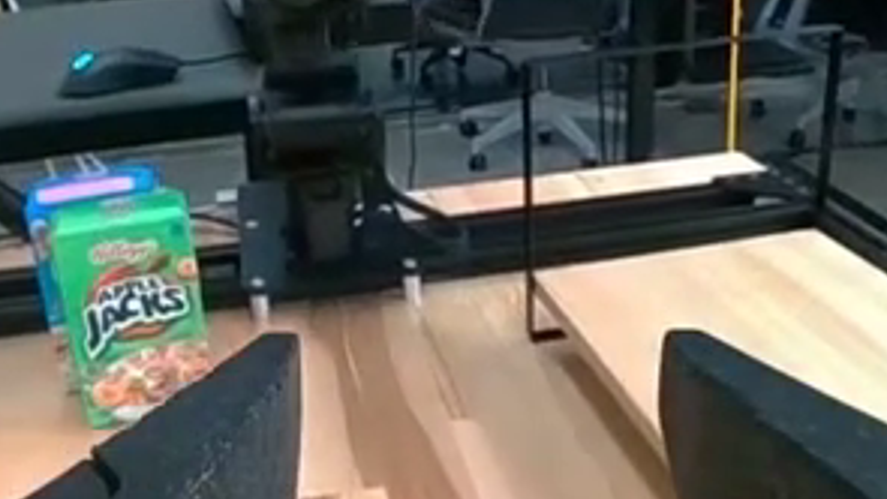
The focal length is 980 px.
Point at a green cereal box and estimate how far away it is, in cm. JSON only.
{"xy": [124, 235], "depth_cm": 51.6}
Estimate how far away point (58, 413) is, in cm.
57.2
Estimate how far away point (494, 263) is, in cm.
71.1
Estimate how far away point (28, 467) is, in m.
0.527
